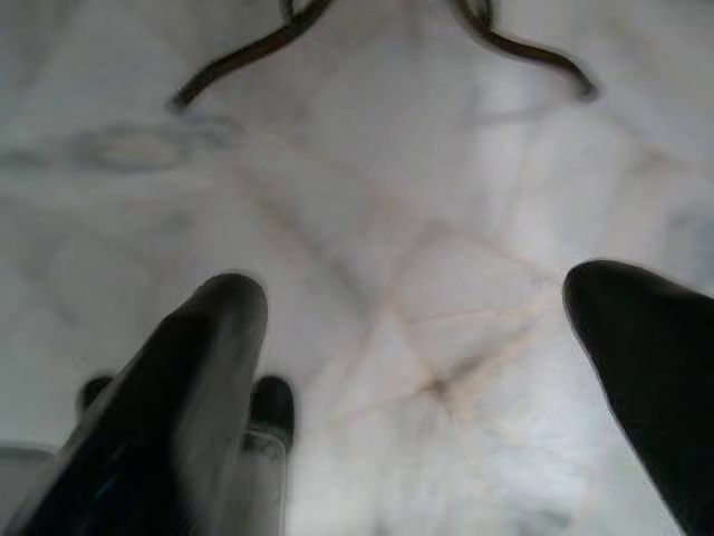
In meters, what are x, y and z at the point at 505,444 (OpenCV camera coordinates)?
(0.212, 0.254, 0.640)

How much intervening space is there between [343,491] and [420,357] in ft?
0.71

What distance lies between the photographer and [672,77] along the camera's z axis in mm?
824

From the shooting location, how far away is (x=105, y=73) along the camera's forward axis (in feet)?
2.64

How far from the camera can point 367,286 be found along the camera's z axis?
65.6cm

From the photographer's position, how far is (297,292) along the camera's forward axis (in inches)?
25.73

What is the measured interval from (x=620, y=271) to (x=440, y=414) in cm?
59.2

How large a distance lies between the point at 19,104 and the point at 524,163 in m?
0.90

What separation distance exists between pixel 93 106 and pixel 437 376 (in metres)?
0.75

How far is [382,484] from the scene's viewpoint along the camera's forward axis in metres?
0.63

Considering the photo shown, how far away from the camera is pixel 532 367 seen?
65.0 centimetres

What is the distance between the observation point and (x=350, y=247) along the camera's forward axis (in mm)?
663

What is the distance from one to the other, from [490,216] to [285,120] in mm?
363

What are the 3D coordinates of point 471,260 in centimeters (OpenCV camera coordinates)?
(16.8, -0.8, 66.4)

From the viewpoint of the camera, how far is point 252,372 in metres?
0.10

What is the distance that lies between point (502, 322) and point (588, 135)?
0.37 meters

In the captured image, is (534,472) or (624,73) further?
(624,73)

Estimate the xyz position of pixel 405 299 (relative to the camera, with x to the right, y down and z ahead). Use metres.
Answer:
(0.070, 0.049, 0.655)

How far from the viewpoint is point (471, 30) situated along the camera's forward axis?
0.55 meters

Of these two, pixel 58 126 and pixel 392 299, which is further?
pixel 58 126
